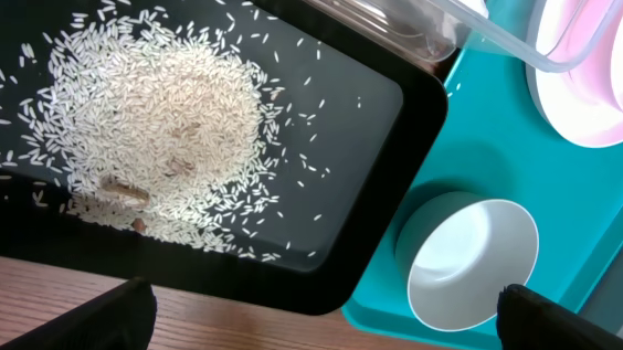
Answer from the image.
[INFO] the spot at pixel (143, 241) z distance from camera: 249 millimeters
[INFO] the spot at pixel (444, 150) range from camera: 289 millimeters
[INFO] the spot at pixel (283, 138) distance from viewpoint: 251 millimeters
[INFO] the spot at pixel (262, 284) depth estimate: 271 millimeters
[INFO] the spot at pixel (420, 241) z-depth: 264 millimeters
